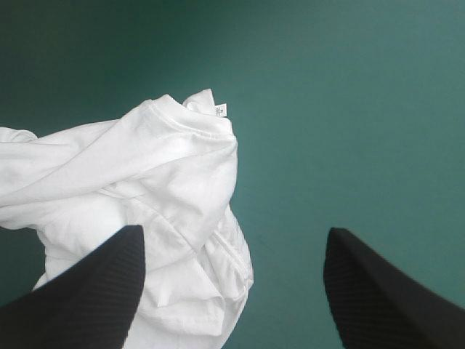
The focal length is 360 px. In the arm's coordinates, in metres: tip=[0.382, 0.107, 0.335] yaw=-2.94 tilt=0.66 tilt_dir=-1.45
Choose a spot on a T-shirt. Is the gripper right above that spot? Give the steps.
T-shirt: at (146, 197)
Going straight down, the gripper lands at: (214, 260)
Offset right in the picture ≈ -0.070 m
Offset up in the picture ≈ 0.058 m
Picture right, in the arm's axes = (cos(yaw), sin(yaw)) = (cos(-2.94), sin(-2.94)) = (-0.980, -0.200)
Picture up, in the arm's axes = (-sin(yaw), cos(yaw)) = (0.200, -0.980)
Move = offset right * picture right + offset up * picture up = -0.070 * (-0.980, -0.200) + 0.058 * (0.200, -0.980) = (0.080, -0.043) m
Goal = tip + move = (0.382, 0.107) + (0.080, -0.043) = (0.462, 0.064) m
Length of the move = sqrt(0.080^2 + (-0.043)^2) = 0.091 m
Lined up (within 0.02 m)? 0.091 >= 0.02, so no
